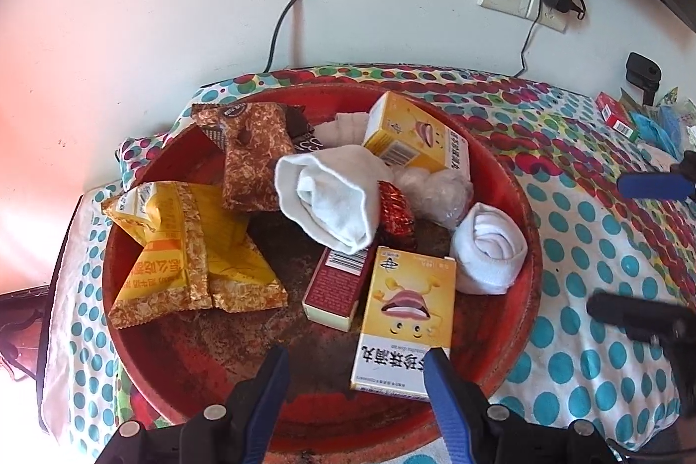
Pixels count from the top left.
<question>Can you estimate how far the round red tray at (185, 361) is from the dotted cloth at (577, 368) in cm?</question>
<answer>28.6 centimetres</answer>
<question>Planning a pinch grasp on the yellow box at (409, 312): how wide is it in cm?</question>
<answer>5.0 centimetres</answer>
<question>Depth reading at the dotted cloth at (577, 368) in cm?</question>
<answer>18.0 centimetres</answer>
